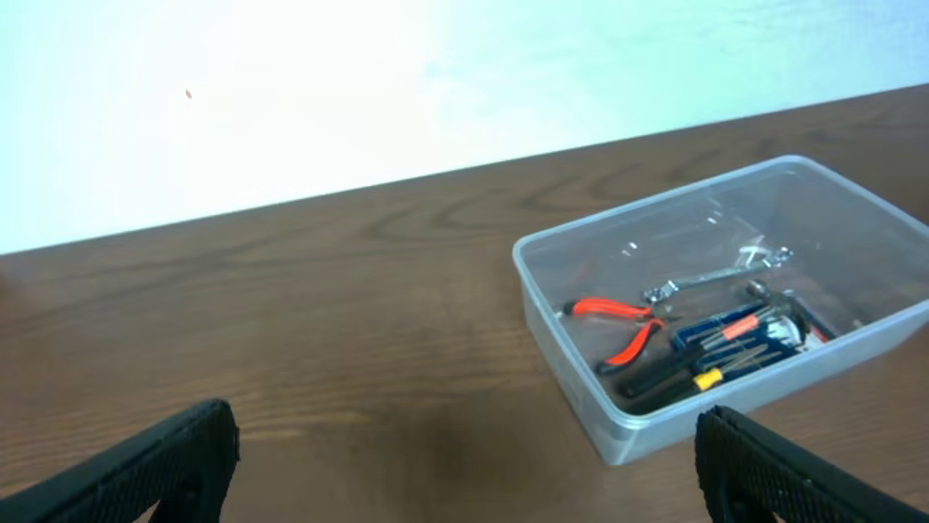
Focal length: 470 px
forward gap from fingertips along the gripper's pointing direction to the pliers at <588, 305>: 32.1cm
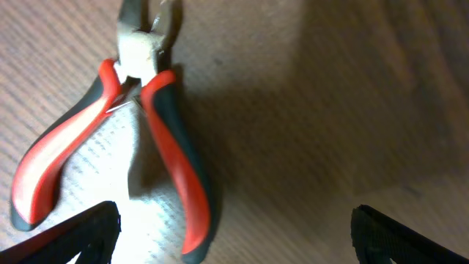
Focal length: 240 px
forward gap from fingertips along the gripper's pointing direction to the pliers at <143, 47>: 1.4cm
